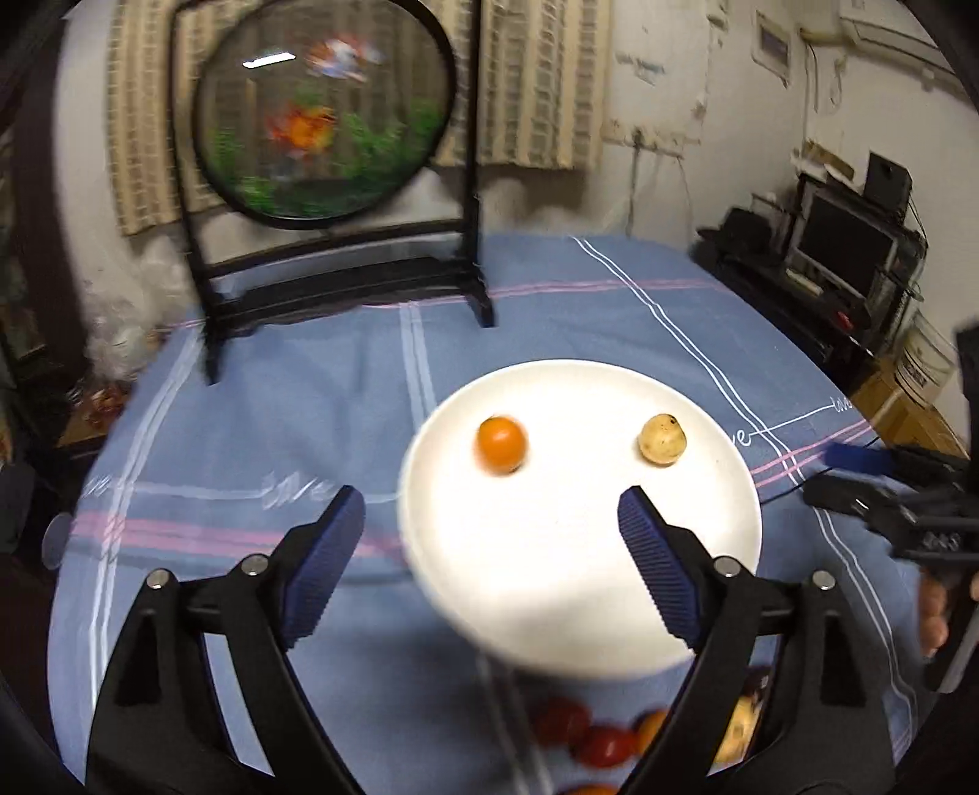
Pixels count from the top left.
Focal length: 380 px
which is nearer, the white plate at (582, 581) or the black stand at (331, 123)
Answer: The white plate sits closer.
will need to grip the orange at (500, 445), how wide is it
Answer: Around 3.6 cm, I'd say.
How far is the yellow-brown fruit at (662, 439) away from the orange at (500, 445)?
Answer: Looks like 12.0 cm.
